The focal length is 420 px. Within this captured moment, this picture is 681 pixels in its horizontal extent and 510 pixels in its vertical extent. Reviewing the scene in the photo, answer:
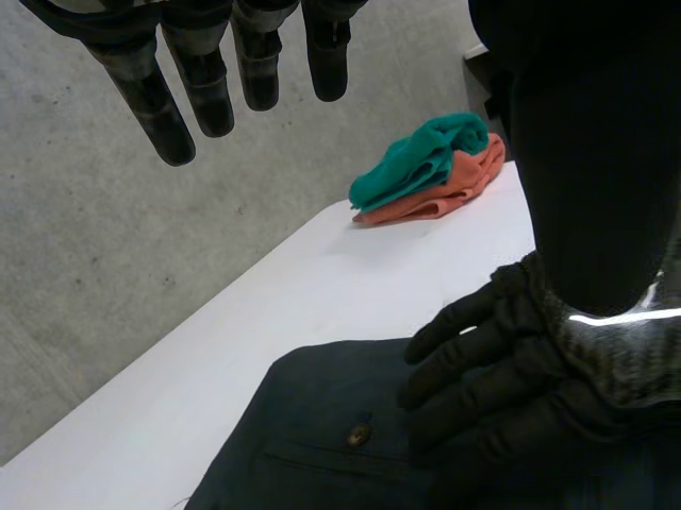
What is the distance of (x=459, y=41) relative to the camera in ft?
5.241

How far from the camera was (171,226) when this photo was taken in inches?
28.84

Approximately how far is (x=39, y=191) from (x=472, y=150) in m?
0.637

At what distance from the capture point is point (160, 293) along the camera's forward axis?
710 mm

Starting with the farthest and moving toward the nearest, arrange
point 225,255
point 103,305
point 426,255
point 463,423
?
point 225,255, point 103,305, point 426,255, point 463,423

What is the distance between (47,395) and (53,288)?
152mm

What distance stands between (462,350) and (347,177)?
90.9cm

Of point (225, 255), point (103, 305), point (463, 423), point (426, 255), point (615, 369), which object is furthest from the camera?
point (225, 255)

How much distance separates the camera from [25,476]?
494 millimetres

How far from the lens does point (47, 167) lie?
601mm

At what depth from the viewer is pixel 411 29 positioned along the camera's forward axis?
4.416 ft

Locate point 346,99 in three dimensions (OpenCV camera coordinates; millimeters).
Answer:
(13, -418, 1091)

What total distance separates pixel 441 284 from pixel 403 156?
0.725ft

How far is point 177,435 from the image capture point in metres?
0.424

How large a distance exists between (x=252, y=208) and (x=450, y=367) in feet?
2.331

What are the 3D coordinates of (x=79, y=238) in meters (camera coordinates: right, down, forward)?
(-0.396, -0.030, 0.625)

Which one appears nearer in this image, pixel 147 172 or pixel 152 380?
pixel 152 380

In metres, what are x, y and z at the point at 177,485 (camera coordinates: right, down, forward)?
(-0.141, 0.195, 0.356)

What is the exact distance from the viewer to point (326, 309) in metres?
0.527

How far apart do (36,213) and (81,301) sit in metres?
0.140

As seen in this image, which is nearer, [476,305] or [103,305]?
[476,305]

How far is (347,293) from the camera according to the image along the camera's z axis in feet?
1.776
